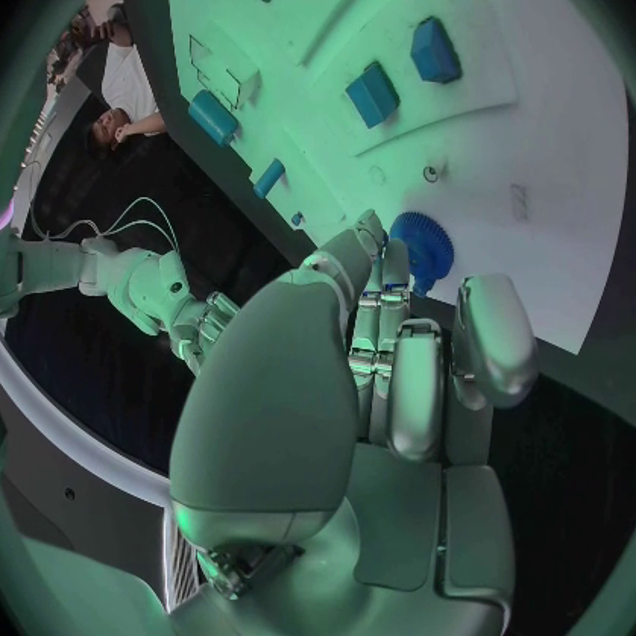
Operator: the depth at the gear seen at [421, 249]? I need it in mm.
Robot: 145
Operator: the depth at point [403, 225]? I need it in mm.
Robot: 150
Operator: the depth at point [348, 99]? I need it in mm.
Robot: 95
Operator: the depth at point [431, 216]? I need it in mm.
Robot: 133
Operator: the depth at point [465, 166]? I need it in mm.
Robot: 84
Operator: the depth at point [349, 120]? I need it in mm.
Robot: 109
